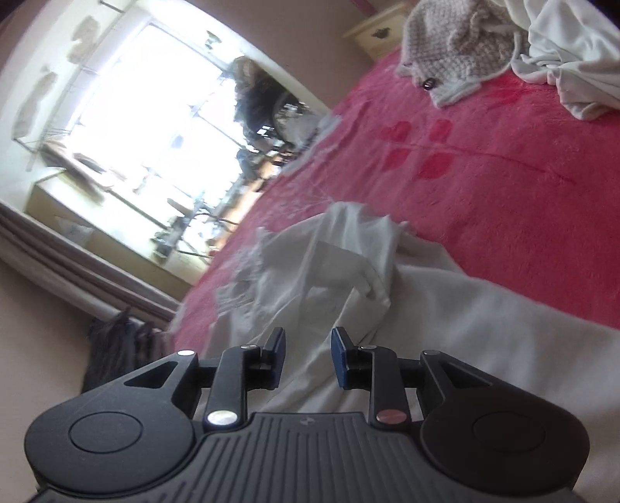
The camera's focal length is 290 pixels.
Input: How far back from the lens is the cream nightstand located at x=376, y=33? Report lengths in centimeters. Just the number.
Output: 97.5
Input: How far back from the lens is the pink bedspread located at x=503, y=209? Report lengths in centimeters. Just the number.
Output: 19.5
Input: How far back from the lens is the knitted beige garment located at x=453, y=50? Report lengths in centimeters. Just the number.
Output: 31.5
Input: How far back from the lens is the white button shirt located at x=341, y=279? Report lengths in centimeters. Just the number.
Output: 27.4
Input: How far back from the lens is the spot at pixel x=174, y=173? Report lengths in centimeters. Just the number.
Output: 276.9
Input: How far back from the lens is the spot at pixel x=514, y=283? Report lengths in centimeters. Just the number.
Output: 16.2
